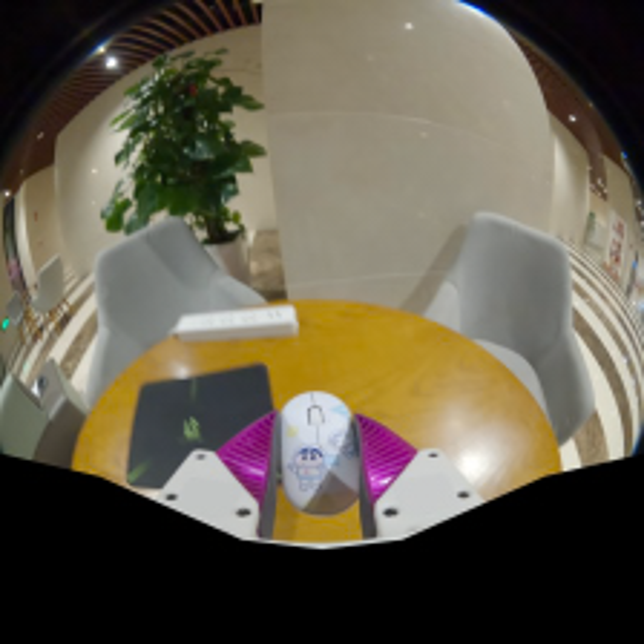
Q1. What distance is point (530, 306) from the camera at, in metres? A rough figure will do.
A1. About 0.71 m from the camera.

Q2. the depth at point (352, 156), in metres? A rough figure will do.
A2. Its depth is about 0.67 m.

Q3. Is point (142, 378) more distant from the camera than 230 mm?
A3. yes

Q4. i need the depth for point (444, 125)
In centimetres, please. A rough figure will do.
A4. Approximately 59 cm.

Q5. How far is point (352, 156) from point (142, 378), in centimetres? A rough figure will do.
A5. It's about 82 cm.

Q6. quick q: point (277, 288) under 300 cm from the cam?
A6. yes

